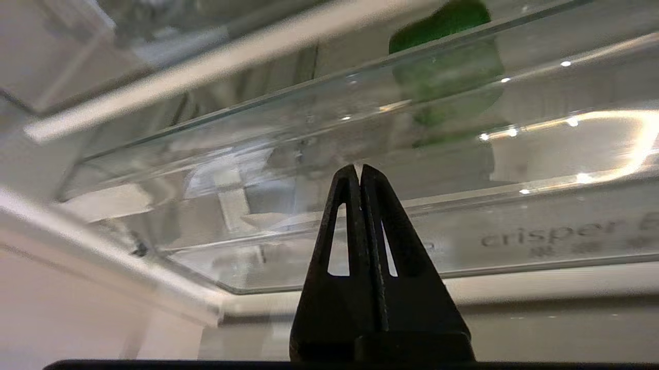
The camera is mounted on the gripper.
**Question:** The point at (513, 311) from the point at (275, 332), distance? In centimetres, please. Format: JSON
**Answer:** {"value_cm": 18.3}

**Question:** How far away from the viewer does the point at (275, 332) sit? In centimetres, please. Format: JSON
**Answer:** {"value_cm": 27.9}

**Question:** depth of the point at (513, 311)
In centimetres, please. Format: JSON
**Answer:** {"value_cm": 22.0}

